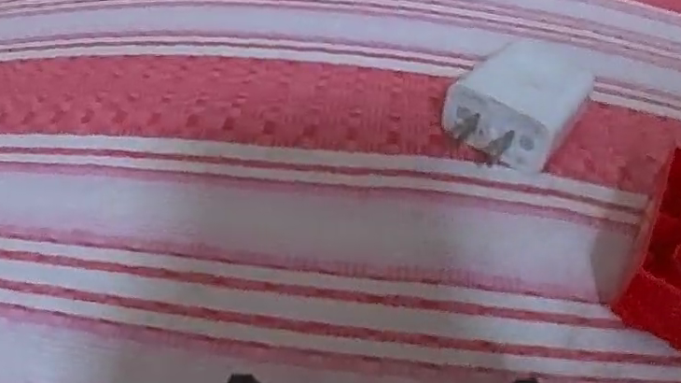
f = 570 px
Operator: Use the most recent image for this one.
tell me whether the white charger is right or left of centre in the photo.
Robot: right
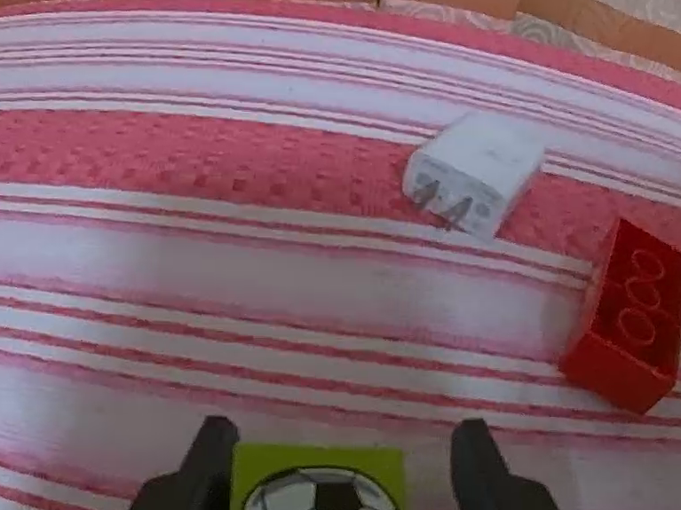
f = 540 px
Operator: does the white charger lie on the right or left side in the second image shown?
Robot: right
